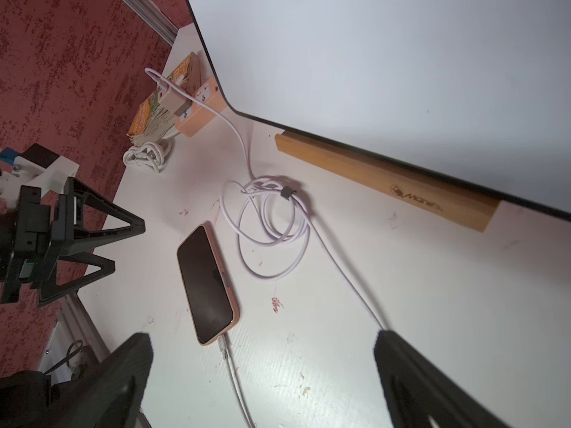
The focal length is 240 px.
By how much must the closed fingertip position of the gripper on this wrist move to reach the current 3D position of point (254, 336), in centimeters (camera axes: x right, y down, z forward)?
(-2.9, 8.7, 19.2)

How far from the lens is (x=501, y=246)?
8.03 inches

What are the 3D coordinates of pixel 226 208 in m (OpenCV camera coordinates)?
(-0.093, -0.009, 0.364)

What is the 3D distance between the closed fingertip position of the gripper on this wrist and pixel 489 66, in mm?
164

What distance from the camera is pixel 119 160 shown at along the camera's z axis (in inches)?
24.63

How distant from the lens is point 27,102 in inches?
17.82

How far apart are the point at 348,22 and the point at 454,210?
0.134 meters

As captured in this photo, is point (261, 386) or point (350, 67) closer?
point (350, 67)

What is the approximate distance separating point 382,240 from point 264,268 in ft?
0.459

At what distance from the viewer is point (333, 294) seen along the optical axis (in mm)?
255

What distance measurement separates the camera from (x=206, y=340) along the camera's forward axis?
1.019ft

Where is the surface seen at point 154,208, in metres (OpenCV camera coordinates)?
(-0.270, -0.011, 0.467)

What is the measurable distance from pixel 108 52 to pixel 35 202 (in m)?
0.571

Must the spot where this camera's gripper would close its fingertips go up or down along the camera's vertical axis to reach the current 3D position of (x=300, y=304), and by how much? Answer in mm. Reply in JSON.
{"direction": "down", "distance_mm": 44}

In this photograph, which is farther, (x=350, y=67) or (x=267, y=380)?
(x=267, y=380)

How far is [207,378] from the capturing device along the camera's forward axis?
30.4cm

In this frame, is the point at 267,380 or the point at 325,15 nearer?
the point at 325,15

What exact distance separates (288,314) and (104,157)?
0.634 meters

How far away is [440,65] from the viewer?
0.141 metres

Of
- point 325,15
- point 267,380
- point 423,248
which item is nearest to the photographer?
point 325,15

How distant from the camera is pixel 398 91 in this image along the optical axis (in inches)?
6.49

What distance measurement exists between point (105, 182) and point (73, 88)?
218mm

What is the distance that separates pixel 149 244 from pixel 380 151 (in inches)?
16.95

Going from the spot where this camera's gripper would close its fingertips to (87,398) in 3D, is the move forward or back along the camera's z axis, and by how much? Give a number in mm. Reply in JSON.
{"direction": "back", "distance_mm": 37}

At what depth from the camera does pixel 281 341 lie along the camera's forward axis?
0.887ft

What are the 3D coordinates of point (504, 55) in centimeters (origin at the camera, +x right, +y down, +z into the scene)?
(10.1, -6.9, 12.3)

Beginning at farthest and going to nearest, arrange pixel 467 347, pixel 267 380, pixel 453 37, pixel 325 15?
pixel 267 380, pixel 467 347, pixel 325 15, pixel 453 37
